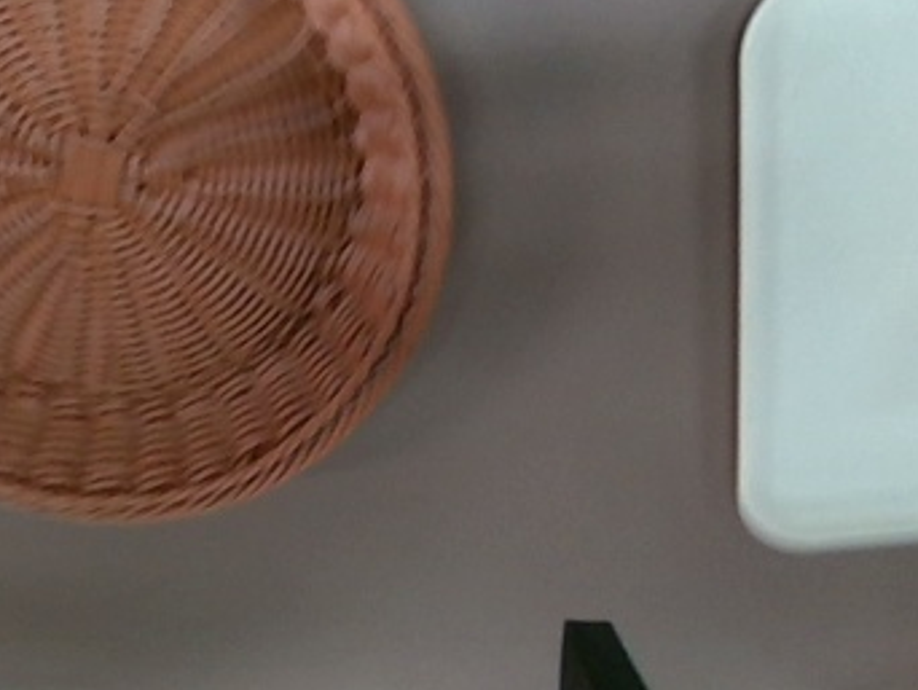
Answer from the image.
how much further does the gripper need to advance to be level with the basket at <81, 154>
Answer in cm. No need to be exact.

29

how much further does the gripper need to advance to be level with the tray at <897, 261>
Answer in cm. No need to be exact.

29

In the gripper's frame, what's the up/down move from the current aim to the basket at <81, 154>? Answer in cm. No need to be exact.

up 7

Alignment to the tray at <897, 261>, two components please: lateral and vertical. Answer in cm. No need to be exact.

right 25 / up 2

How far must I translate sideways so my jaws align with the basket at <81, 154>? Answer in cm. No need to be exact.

left 10

